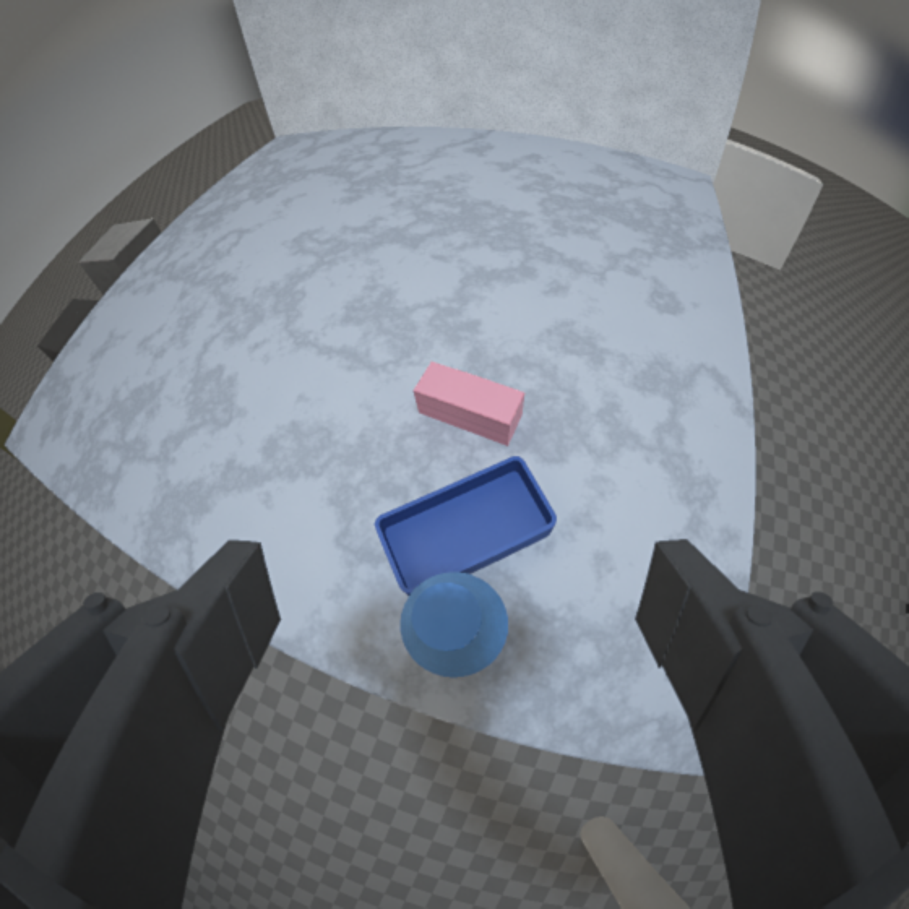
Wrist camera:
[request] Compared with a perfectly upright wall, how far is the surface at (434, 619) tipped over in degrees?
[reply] 90 deg.
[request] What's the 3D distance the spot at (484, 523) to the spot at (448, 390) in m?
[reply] 0.118 meters.
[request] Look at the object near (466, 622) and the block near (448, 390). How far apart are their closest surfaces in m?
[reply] 0.139 meters.
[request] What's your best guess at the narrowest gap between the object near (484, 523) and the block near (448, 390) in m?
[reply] 0.023 meters.
